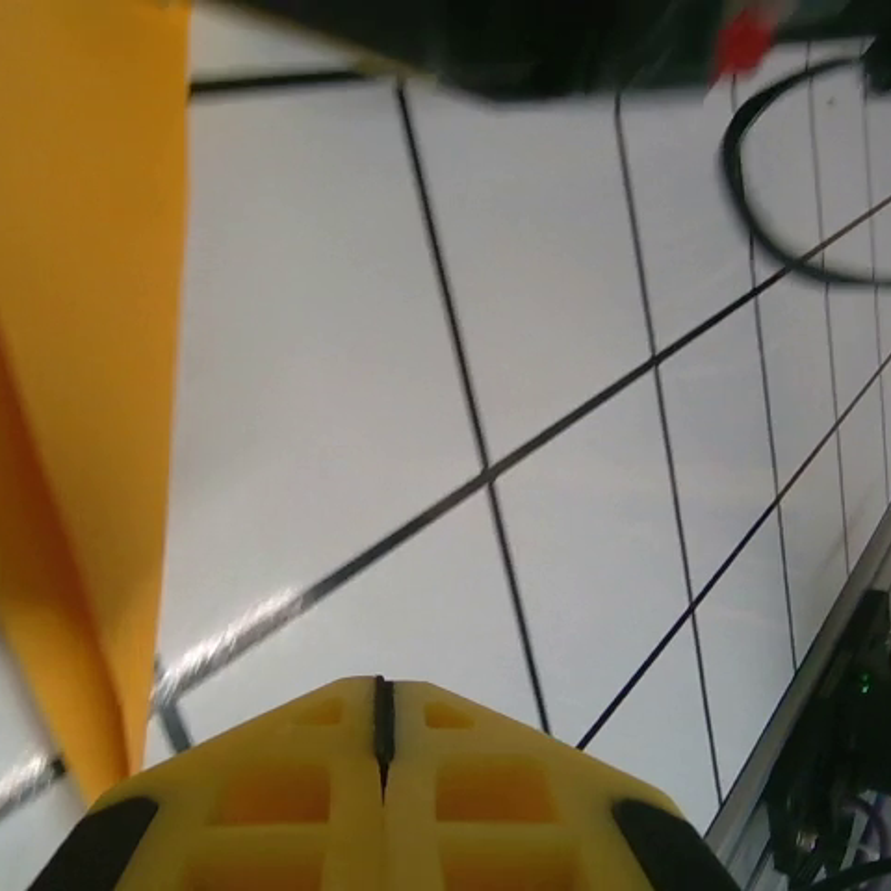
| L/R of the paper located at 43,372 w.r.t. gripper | Left. |
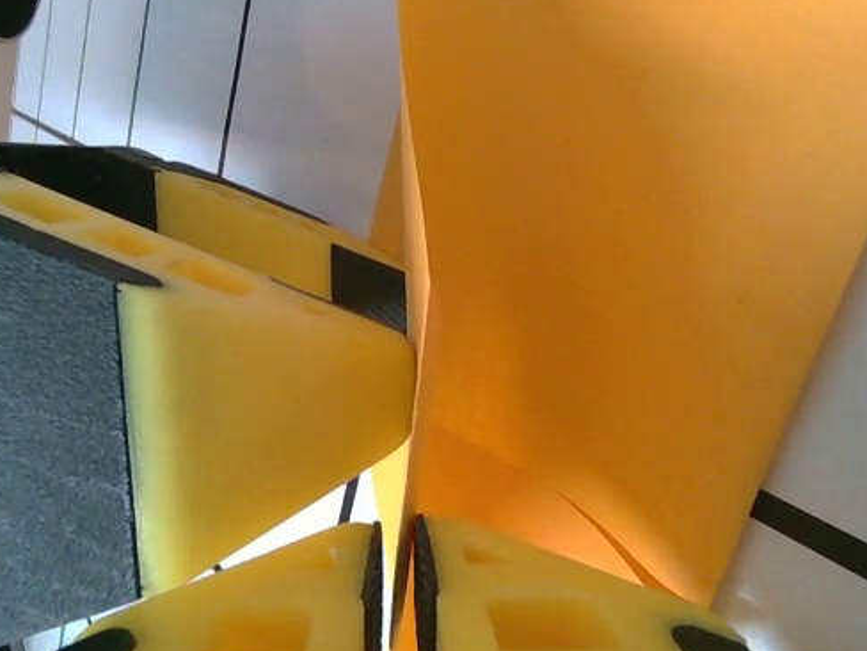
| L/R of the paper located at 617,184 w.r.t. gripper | Right. |
